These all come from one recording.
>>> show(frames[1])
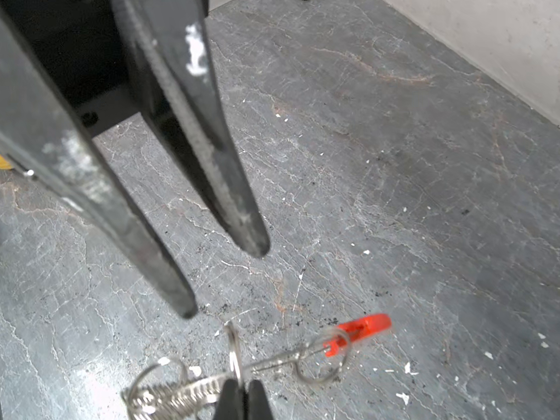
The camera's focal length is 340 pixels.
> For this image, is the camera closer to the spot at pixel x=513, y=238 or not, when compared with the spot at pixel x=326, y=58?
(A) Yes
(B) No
A
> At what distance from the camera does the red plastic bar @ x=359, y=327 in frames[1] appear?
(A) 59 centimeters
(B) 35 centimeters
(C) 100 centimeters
B
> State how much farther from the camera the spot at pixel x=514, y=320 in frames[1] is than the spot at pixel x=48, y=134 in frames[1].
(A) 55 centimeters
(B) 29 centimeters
B
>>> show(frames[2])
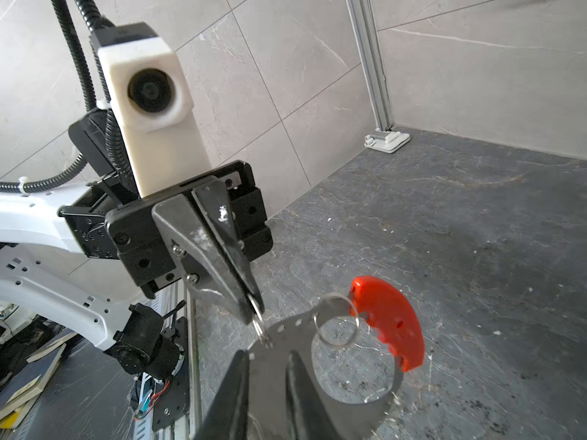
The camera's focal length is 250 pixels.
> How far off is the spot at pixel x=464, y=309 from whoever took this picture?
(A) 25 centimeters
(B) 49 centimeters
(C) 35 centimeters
C
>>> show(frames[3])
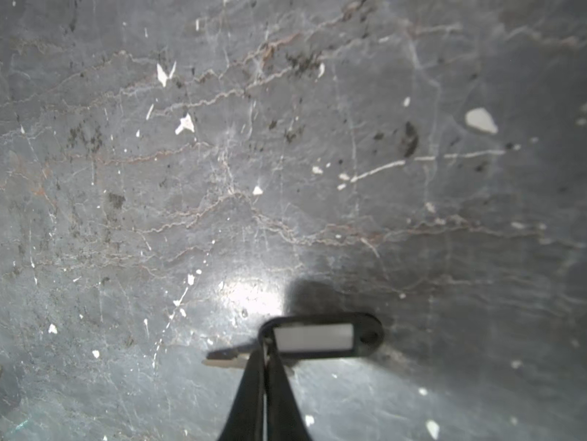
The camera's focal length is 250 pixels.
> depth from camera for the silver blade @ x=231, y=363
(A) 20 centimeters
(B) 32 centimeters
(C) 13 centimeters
C
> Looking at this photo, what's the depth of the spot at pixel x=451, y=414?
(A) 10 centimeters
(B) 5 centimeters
A
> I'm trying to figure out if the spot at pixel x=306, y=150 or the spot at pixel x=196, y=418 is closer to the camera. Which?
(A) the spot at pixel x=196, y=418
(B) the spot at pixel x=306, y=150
B
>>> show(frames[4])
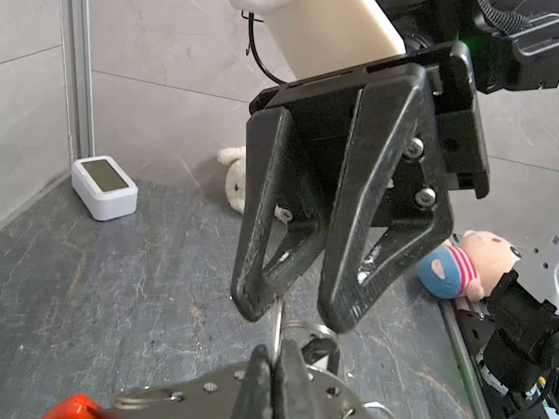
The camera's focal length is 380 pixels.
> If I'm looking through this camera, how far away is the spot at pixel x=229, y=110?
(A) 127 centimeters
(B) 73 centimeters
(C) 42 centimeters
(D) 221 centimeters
B
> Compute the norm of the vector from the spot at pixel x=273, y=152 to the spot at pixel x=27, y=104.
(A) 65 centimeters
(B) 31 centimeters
A
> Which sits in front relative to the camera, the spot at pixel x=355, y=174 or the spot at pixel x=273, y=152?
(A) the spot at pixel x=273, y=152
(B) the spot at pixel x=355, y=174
B
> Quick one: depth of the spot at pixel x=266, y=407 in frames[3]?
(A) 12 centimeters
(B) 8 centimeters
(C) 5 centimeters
B
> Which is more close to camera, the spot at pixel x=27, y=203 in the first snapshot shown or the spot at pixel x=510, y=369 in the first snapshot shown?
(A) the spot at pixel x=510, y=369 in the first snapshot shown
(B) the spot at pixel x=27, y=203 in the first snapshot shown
A
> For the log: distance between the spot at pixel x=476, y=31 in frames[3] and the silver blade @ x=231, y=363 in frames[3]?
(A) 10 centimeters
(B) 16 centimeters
B
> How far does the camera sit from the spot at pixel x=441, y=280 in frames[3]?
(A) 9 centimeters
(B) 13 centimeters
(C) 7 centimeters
A
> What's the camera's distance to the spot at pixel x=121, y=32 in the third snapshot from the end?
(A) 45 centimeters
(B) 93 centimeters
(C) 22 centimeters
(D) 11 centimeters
D
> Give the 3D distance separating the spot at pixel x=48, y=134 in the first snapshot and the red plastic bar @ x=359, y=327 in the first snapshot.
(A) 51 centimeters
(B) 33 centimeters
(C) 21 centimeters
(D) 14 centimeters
B
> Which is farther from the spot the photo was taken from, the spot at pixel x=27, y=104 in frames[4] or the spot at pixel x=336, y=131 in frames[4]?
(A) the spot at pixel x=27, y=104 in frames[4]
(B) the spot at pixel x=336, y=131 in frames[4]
A
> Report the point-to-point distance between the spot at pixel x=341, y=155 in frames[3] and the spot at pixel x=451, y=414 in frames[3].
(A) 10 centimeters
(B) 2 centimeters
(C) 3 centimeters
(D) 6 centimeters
A
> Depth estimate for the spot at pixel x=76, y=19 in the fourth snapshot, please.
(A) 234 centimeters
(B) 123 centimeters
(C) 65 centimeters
C
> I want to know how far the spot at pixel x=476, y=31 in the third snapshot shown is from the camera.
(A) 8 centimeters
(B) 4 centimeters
A
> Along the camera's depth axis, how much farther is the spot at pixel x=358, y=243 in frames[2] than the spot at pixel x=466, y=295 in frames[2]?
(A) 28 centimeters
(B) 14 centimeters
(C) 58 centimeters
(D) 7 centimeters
B
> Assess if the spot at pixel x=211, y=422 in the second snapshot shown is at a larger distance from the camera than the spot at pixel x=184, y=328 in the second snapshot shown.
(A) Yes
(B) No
B
